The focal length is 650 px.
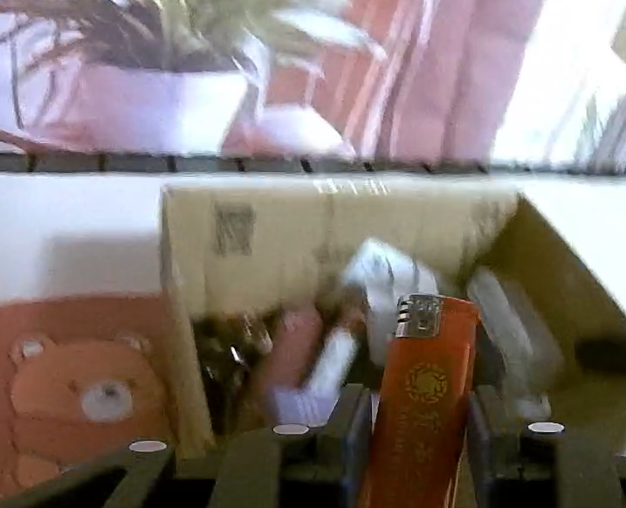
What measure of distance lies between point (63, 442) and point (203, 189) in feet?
0.478

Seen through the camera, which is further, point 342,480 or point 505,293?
point 505,293

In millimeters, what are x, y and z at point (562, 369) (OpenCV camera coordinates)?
(124, 59, 309)

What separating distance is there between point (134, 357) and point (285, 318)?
92mm

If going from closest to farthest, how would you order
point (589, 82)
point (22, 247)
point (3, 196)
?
point (22, 247) → point (3, 196) → point (589, 82)

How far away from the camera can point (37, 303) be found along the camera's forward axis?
0.381 meters

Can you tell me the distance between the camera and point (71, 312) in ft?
1.248

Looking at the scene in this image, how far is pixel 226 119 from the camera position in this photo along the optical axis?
0.564 m

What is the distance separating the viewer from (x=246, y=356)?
324mm

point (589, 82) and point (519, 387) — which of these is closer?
point (519, 387)

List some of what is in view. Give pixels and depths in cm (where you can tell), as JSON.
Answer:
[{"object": "open cardboard box", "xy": [600, 266]}, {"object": "orange lighter", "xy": [420, 423], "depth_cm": 13.0}]

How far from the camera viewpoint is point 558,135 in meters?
0.658

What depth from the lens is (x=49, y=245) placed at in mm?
427

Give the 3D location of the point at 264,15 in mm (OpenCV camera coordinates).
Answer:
(-44, -195, 514)

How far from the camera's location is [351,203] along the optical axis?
0.343 meters

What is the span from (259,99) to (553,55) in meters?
0.290

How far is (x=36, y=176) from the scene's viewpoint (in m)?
0.491

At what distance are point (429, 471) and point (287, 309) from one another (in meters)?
0.232
